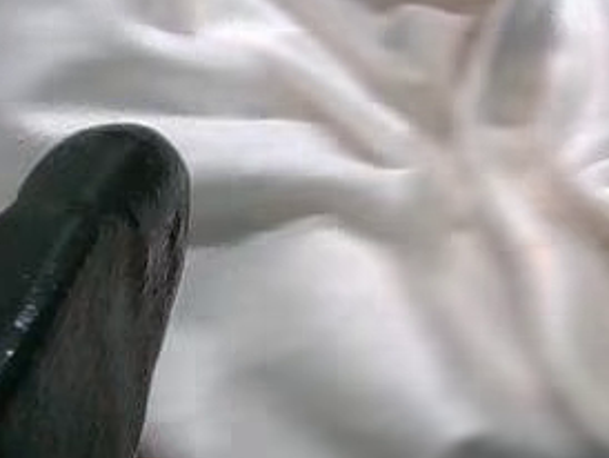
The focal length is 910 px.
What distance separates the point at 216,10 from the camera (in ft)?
0.744

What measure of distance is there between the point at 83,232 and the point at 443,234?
0.419 ft

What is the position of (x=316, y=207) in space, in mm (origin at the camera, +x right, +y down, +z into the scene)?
(3, -5, 199)

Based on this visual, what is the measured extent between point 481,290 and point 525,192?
0.091 ft

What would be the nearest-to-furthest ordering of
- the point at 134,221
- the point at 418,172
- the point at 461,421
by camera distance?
the point at 134,221 → the point at 461,421 → the point at 418,172

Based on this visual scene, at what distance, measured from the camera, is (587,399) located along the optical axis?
0.157 metres

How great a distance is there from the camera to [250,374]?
19.1 cm

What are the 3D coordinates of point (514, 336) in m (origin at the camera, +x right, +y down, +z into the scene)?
(0.040, 0.021, 0.172)

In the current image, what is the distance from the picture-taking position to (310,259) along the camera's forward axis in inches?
7.69

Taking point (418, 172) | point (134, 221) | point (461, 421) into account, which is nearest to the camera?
point (134, 221)

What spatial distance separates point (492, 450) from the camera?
0.166 m

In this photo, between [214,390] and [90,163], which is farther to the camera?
[214,390]

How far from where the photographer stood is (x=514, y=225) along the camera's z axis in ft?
0.615

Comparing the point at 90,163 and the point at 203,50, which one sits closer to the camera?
the point at 90,163

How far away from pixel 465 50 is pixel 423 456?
106 mm

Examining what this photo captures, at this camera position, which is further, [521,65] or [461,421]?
[521,65]

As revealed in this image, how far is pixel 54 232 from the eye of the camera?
76 millimetres

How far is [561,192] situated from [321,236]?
0.053 m

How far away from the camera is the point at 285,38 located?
0.746 feet

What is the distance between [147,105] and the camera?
19.9cm

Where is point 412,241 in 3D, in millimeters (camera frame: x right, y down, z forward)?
(23, 3, 195)

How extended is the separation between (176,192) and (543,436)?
9.1cm
